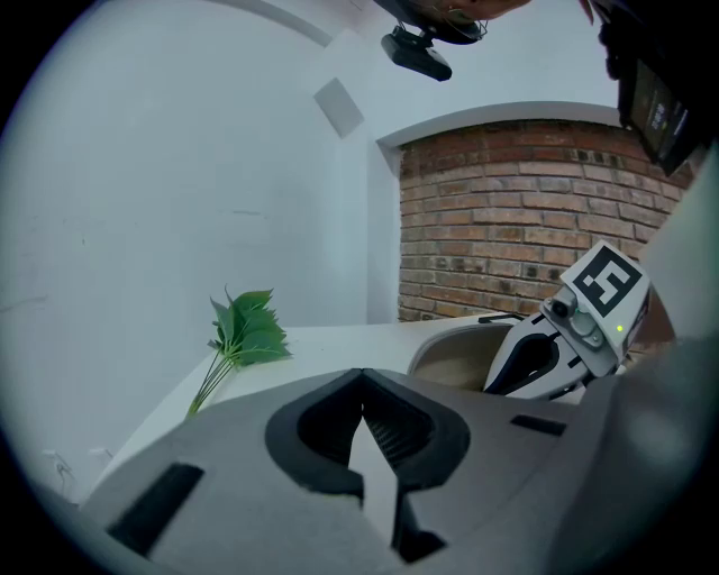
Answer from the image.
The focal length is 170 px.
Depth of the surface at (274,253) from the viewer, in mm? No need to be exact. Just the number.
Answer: 505
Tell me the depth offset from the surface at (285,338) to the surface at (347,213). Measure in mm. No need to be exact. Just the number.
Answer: 299
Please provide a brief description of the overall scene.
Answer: A gripper with black-edged fingers extends over a white surface on which a sprig of green leaves lies to the left. To the right, a second gripper-like device bearing a black-and-white square marker is positioned near a rounded container. Pale walls and a section of exposed brick form the background, and part of a person wearing equipment is visible at the top.
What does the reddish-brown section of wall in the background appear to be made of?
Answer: Bricks and mortar
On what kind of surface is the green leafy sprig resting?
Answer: The leafy sprig is resting on a flat white surface.
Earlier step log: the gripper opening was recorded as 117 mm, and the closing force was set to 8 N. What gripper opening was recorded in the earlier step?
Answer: 117 mm
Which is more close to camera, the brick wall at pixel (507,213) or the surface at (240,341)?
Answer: surface at (240,341)
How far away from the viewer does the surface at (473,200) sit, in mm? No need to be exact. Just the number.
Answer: 508
